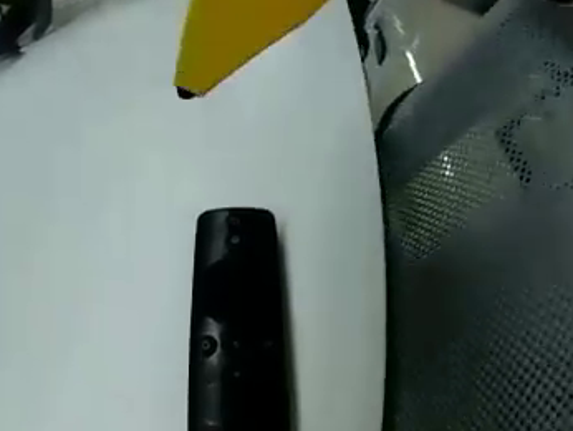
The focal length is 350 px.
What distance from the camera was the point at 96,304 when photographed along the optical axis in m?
0.142

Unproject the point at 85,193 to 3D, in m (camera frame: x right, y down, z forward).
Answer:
(-0.118, -0.018, 0.185)

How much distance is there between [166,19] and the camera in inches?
14.97

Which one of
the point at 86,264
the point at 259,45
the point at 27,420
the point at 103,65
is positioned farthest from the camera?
the point at 103,65

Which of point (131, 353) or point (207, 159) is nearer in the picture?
point (131, 353)

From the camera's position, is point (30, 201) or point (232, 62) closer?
point (232, 62)

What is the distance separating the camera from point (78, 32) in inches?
14.88

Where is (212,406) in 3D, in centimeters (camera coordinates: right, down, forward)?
(-2.3, 6.2, 10.0)

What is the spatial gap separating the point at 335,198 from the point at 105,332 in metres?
0.136

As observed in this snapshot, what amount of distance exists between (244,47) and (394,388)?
138 millimetres

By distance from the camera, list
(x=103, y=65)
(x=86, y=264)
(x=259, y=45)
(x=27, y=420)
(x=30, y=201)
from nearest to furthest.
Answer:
(x=259, y=45) → (x=27, y=420) → (x=86, y=264) → (x=30, y=201) → (x=103, y=65)

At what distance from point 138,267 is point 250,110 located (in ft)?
0.455

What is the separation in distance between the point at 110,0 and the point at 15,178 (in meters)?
0.471

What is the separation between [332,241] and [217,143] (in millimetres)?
97

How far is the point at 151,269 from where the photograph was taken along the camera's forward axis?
0.512ft

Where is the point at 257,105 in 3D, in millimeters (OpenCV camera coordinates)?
(-19, -81, 246)

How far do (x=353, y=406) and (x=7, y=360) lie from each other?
164mm

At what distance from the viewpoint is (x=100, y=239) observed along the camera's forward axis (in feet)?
0.541

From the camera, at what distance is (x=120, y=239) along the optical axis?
0.165 m

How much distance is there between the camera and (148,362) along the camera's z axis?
0.128 m

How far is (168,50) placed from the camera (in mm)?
311

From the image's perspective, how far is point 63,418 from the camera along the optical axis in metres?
0.107

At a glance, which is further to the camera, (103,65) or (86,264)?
(103,65)
